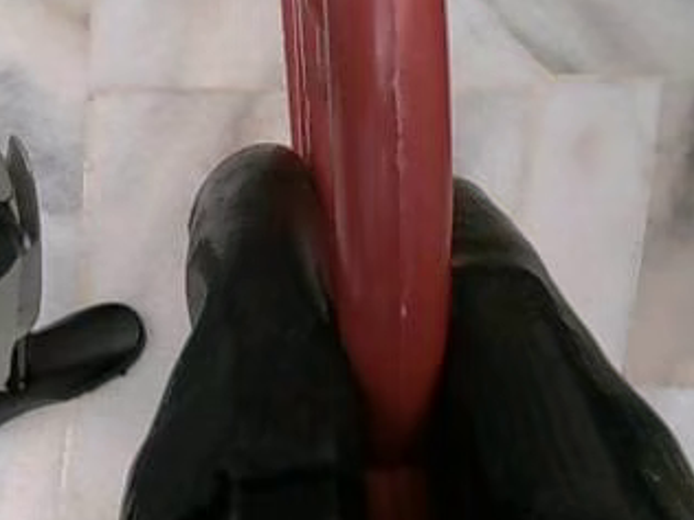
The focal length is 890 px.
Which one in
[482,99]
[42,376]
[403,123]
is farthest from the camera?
[482,99]

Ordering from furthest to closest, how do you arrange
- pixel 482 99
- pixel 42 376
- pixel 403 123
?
pixel 482 99 → pixel 42 376 → pixel 403 123

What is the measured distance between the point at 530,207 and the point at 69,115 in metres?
0.442

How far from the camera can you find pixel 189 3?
2.946ft

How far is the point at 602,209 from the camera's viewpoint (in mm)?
848

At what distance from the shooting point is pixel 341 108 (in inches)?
2.48

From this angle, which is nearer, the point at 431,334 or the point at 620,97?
the point at 431,334

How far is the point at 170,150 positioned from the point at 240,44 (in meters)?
0.130

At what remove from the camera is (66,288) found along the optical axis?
792 millimetres

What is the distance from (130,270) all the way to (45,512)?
0.223 meters

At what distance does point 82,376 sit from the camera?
755 millimetres

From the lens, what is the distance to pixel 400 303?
62 millimetres

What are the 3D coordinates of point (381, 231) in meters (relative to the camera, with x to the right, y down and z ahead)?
(0.002, -0.002, 0.062)

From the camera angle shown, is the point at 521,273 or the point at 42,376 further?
the point at 42,376

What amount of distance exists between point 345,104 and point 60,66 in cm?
87.0

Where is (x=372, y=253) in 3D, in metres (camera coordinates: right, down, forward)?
(0.002, 0.000, 0.062)

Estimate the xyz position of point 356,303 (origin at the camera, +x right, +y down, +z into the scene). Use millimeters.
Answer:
(1, 3, 63)

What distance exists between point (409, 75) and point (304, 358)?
20 millimetres

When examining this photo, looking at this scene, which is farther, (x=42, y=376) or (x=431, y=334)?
(x=42, y=376)

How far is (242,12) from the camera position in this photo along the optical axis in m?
0.898

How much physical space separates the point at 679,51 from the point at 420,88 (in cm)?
92.6

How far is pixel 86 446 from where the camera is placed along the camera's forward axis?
74.5cm

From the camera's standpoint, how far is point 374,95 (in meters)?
0.062
